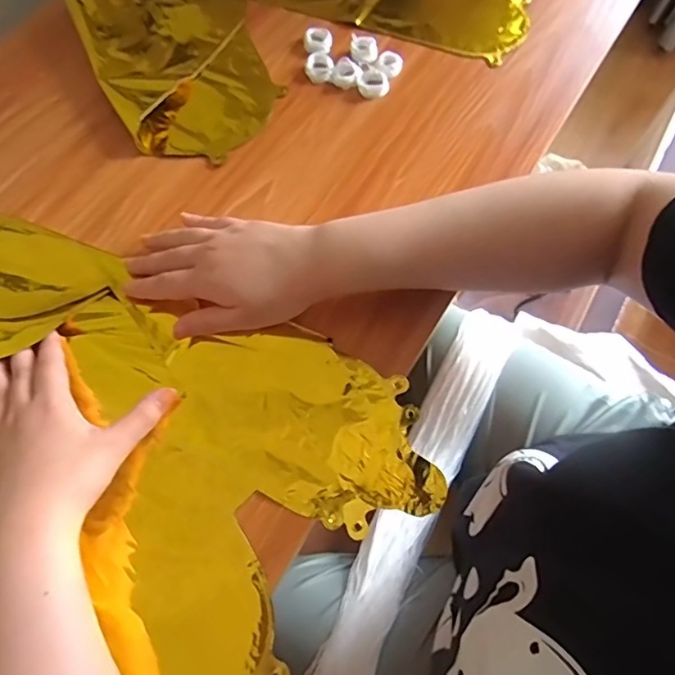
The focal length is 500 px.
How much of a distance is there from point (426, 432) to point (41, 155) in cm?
49.6

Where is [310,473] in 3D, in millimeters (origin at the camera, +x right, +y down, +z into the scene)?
(-19, 98, 363)

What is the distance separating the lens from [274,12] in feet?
1.82

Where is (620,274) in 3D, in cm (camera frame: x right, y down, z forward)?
(20.4, -4.5, 36.3)

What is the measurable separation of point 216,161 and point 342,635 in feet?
1.54

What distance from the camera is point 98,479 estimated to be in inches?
13.03

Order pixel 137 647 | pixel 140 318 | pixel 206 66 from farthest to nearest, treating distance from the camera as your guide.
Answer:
pixel 206 66 → pixel 140 318 → pixel 137 647

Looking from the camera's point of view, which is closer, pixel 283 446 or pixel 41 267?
pixel 283 446

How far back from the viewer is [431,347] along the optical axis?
0.63m

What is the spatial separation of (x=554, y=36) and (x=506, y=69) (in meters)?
0.07

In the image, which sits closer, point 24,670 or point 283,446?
point 24,670

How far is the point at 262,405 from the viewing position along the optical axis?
1.255 ft

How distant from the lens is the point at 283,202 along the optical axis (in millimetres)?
462

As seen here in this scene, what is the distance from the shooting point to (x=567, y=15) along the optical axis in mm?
562

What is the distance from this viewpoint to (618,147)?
1.66 metres

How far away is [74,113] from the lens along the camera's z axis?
49.8cm

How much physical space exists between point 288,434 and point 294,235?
0.484 feet

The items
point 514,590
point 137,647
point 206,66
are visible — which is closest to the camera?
point 514,590

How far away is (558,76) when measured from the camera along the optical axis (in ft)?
1.71

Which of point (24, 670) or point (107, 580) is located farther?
point (107, 580)

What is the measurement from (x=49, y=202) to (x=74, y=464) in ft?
0.85

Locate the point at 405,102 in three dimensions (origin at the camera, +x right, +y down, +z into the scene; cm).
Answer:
(7.0, -23.9, 51.2)

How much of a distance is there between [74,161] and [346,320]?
1.009ft
